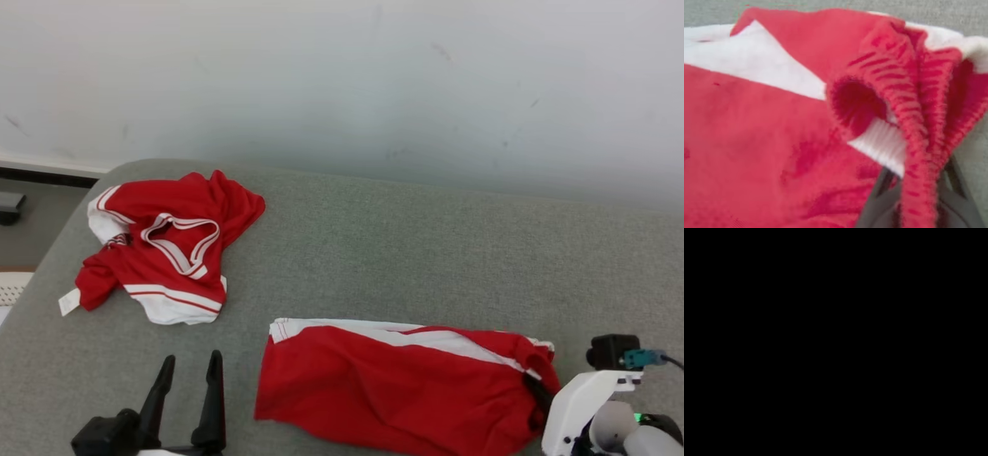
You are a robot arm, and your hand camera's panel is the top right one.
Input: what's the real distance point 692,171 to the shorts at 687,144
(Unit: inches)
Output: 0.5
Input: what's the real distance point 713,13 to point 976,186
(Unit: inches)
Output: 8.9
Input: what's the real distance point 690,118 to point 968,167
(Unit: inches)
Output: 5.1
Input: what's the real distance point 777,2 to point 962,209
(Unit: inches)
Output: 7.1
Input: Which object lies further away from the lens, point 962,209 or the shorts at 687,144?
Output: shorts at 687,144
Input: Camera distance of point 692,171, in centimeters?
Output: 15.8
